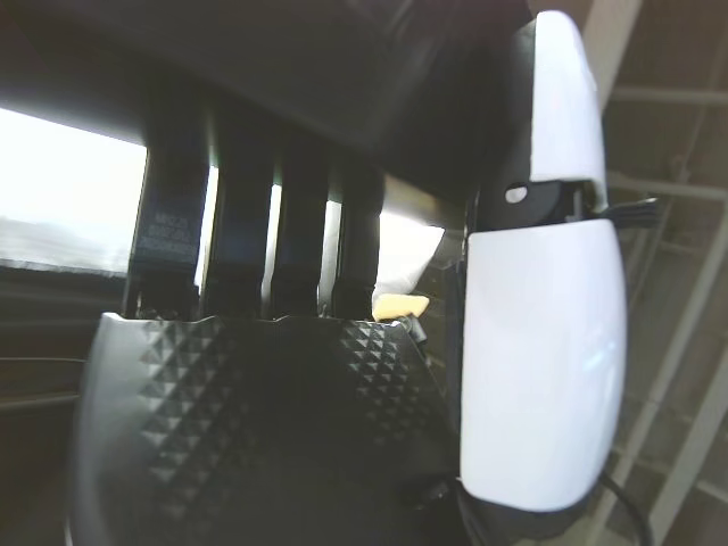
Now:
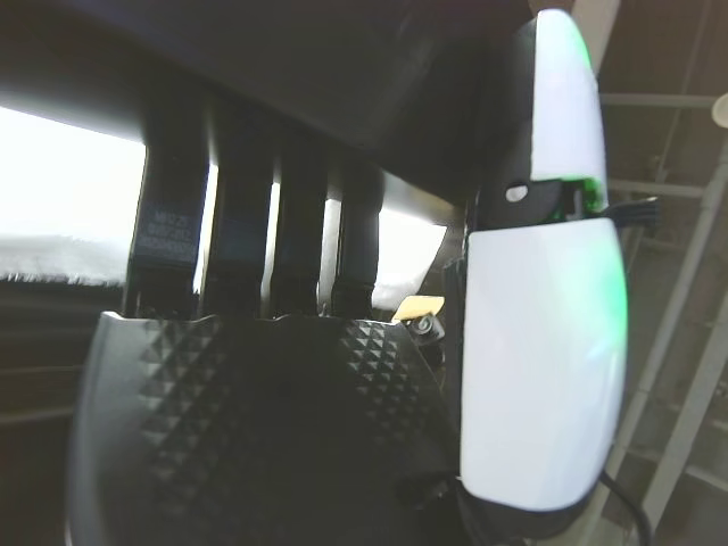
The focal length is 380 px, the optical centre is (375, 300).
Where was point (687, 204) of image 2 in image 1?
[709, 206]
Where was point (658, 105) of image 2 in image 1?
[682, 102]
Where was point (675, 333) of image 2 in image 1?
[690, 342]
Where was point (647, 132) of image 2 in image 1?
[670, 130]
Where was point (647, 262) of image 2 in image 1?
[664, 266]
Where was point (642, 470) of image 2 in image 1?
[649, 482]
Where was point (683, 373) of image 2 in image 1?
[697, 384]
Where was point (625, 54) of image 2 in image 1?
[649, 48]
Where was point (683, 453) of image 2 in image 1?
[693, 466]
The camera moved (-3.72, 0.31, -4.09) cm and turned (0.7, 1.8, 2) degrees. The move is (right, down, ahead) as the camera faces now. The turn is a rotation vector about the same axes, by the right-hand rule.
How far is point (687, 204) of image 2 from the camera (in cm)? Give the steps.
Same point in image 1: (709, 206)
Lens distortion: too large to triangulate
Depth by eye ≈ 181.3 cm
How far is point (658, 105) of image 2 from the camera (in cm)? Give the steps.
Same point in image 1: (682, 102)
Lens distortion: too large to triangulate
Depth by eye ≈ 188.4 cm
